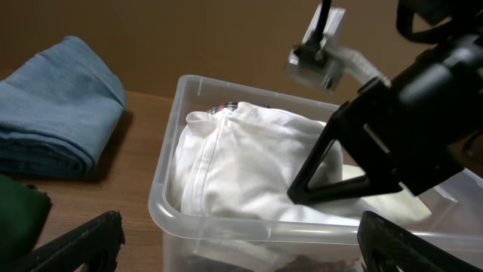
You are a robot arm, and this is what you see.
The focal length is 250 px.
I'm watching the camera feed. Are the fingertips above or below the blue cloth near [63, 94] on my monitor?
below
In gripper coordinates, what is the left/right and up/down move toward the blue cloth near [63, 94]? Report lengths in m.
left: 0.271 m; down: 0.031 m
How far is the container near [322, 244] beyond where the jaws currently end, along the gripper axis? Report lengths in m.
~0.050 m
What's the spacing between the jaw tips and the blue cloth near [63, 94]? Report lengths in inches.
~15.5 in
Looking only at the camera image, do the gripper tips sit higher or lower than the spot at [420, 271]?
higher
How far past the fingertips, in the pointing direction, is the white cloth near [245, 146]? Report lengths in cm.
~11.5 cm
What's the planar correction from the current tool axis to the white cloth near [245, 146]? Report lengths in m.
right: 0.003 m; down: 0.028 m
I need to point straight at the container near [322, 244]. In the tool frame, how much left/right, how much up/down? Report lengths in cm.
right: 5.7 cm; down: 7.1 cm
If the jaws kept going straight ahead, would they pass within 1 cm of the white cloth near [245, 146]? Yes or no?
no
